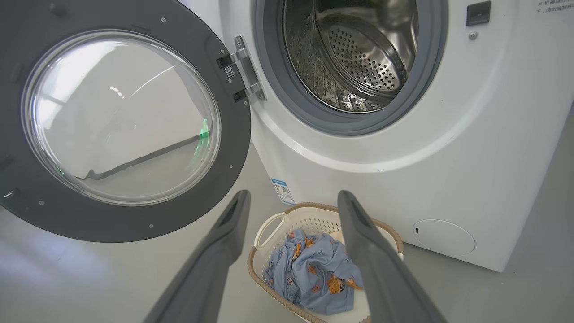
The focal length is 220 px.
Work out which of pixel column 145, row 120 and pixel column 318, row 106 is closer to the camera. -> Of pixel column 318, row 106 and pixel column 145, row 120, the one nearer the lens is pixel column 145, row 120.
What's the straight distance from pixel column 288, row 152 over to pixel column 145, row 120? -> In the real scene, pixel column 288, row 152 and pixel column 145, row 120 are separated by 29.7 cm, point to point.
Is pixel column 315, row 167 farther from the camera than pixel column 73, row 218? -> yes
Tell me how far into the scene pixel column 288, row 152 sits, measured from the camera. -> The camera is separated from pixel column 288, row 152 by 53.4 cm.
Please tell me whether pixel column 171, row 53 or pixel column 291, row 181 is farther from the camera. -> When pixel column 171, row 53 and pixel column 291, row 181 are compared by camera distance, the farther is pixel column 291, row 181.
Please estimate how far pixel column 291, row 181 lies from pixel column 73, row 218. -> The direct distance between pixel column 291, row 181 and pixel column 73, row 218 works out to 44.1 cm.
